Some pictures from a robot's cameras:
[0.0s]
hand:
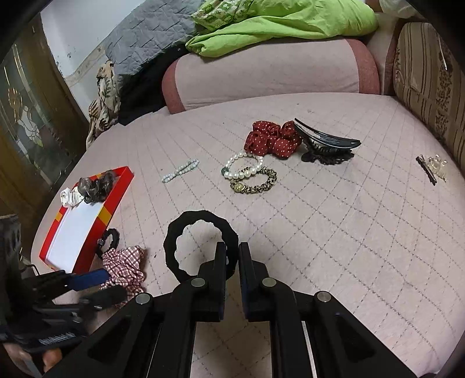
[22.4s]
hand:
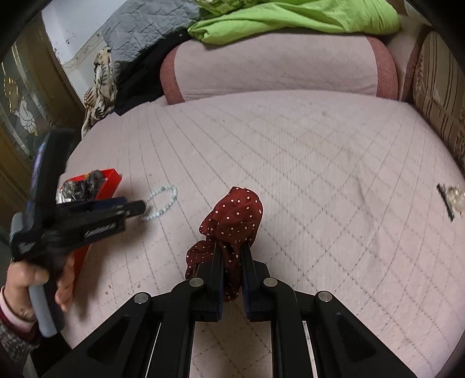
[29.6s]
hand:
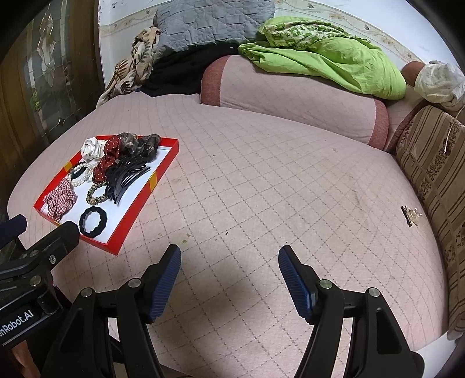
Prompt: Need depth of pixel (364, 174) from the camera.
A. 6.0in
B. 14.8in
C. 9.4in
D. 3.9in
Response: B

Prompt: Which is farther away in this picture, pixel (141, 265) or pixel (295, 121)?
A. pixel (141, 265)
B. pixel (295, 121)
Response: B

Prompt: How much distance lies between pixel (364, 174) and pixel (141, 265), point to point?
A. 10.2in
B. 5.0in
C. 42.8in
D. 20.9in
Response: D

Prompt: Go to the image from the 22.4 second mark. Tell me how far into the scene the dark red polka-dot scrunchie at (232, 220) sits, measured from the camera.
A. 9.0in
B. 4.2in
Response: B

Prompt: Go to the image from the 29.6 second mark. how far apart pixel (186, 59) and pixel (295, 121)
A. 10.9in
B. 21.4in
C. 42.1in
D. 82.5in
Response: B

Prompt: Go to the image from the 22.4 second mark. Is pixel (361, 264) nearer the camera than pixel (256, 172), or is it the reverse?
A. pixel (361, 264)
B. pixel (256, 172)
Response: A

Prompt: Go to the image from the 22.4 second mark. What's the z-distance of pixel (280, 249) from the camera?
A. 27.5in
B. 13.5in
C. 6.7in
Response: C

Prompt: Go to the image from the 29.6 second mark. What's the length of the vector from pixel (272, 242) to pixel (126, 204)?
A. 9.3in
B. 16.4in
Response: A

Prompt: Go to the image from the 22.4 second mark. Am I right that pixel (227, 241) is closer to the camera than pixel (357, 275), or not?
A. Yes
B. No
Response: A

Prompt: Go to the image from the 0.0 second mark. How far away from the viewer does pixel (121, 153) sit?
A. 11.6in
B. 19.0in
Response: B

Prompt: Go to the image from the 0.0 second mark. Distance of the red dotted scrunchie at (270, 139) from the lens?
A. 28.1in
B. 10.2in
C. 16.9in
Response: B

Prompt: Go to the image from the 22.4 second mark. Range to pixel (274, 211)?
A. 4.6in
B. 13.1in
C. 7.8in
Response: C

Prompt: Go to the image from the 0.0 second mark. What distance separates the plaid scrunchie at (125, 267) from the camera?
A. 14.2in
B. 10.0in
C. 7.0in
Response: C

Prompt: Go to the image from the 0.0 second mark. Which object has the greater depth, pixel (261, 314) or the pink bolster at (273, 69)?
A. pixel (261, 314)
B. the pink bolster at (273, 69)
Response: B

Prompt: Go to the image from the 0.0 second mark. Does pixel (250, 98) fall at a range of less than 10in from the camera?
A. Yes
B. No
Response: B

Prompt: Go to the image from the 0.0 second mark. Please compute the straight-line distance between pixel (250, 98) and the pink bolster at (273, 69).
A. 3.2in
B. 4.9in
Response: B

